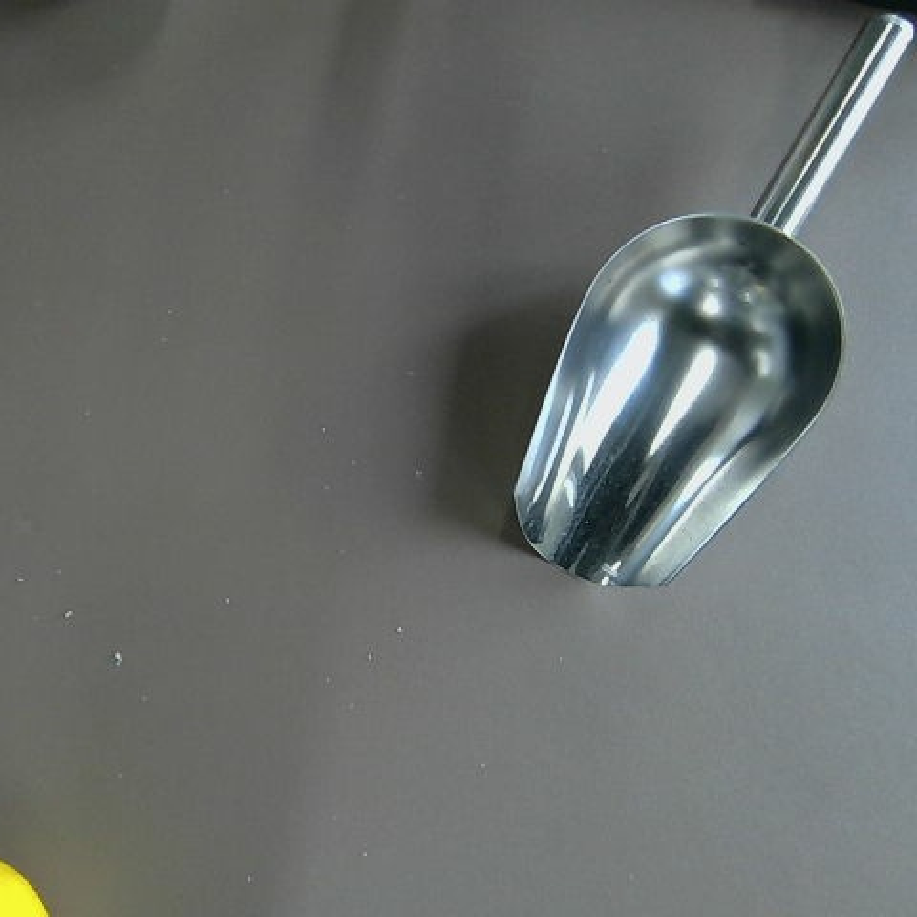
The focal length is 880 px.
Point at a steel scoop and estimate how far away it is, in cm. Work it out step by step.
Position in the image: (700, 358)
Opposite edges: (630, 242), (842, 347)
Size in pixels = √((842 − 630)² + (347 − 242)²) = 237 px
Real size ≈ 8.8 cm
Distance from the camera = focal length × real size / size in pixels = 880 × 8.8 / 237 = 32.7 cm
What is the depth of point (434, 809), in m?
0.348
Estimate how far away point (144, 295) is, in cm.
37.8
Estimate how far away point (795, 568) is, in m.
0.360
